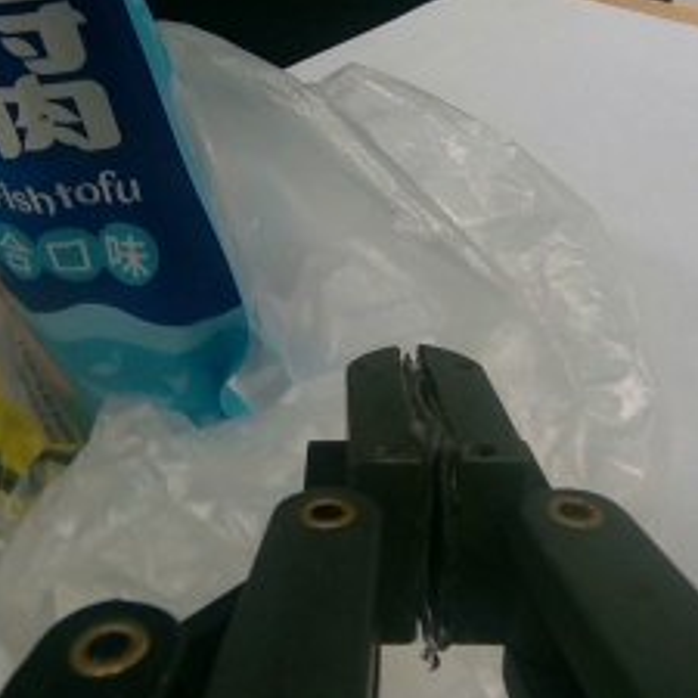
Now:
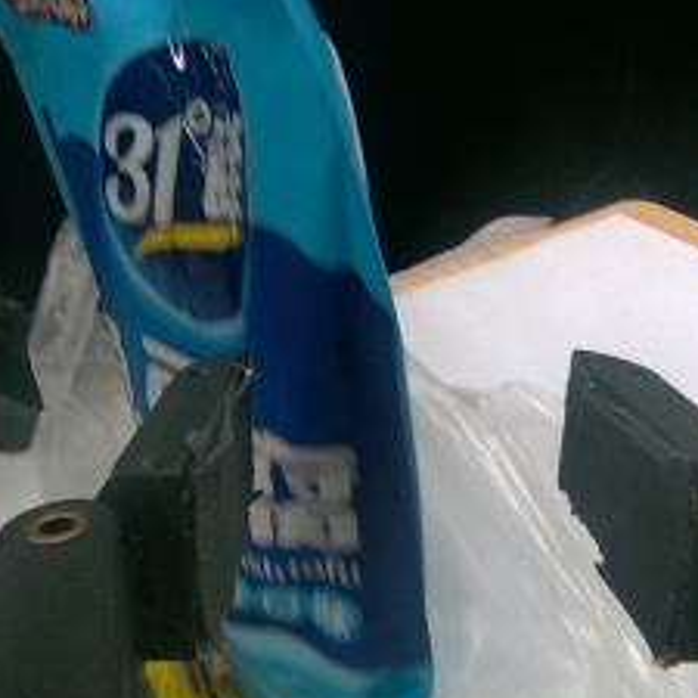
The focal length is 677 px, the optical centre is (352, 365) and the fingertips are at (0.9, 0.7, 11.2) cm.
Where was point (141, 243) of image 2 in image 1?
out of view
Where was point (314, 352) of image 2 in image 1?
out of view
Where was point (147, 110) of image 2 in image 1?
out of view
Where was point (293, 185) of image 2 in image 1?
out of view
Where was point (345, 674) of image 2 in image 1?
[165, 337]
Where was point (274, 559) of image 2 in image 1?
[40, 189]
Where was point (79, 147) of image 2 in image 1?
out of view
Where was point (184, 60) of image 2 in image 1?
out of view
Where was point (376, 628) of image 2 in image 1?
[176, 258]
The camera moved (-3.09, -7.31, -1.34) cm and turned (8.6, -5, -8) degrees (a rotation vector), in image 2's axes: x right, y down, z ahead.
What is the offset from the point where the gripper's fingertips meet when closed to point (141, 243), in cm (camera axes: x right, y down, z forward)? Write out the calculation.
Match in image 1: out of view, so can't triangulate
Estimated depth ≈ 17.0 cm
Right of the camera = (x - centre x) × depth / focal length = (141 - 352) × 17.0 / 677 = -5.3 cm
Down from the camera = (y - centre y) × depth / focal length = (243 - 365) × 17.0 / 677 = -3.1 cm
Offset = (right, down, depth) - fingertips = (-5.3, -3.1, 17.0) - (0.9, 0.7, 11.2) = (-6.2, -3.8, 5.8) cm
Would the fingertips close on that exact spot? no
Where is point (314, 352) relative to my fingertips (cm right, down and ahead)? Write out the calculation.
Match in image 1: out of view, so can't triangulate
Estimated depth ≈ 14.1 cm
Right of the camera = (x - centre x) × depth / focal length = (314 - 352) × 14.1 / 677 = -0.8 cm
Down from the camera = (y - centre y) × depth / focal length = (352 - 365) × 14.1 / 677 = -0.3 cm
Offset = (right, down, depth) - fingertips = (-0.8, -0.3, 14.1) - (0.9, 0.7, 11.2) = (-1.7, -1.0, 2.9) cm
Would the fingertips close on that exact spot? no
